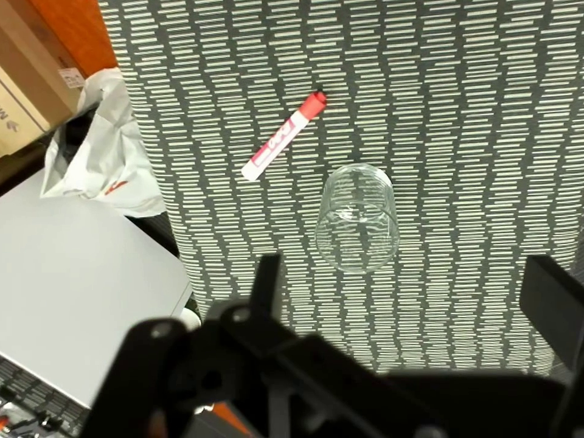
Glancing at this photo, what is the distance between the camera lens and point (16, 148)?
93.7 centimetres

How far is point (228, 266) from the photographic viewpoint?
564 mm

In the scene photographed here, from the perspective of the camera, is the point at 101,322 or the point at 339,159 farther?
the point at 101,322

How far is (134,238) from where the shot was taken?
1178 mm

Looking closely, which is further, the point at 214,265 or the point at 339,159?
the point at 214,265

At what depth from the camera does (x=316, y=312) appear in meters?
0.59

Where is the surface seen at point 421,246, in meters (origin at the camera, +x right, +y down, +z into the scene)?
(0.154, 0.033, 0.520)

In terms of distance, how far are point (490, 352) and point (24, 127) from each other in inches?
36.54

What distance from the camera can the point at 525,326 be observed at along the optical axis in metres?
0.57

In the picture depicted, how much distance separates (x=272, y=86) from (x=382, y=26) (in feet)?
0.39

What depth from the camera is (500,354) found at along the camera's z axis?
23.55 inches

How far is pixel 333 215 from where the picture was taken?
1.663ft

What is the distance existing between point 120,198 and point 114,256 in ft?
0.55

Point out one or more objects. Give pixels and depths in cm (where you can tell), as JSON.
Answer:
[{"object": "grey ribbed mat", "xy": [471, 121], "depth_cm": 43.6}, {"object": "clear glass", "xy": [356, 219]}, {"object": "red-and-white marker", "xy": [284, 136], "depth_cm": 45.2}, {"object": "white plastic bag", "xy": [106, 152], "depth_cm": 89.2}]

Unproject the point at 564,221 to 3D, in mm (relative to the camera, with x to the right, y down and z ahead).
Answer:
(304, 2, 482)

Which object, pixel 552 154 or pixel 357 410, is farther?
pixel 552 154

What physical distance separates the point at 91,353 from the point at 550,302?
0.95m

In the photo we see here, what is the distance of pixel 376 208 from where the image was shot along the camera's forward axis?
19.54 inches
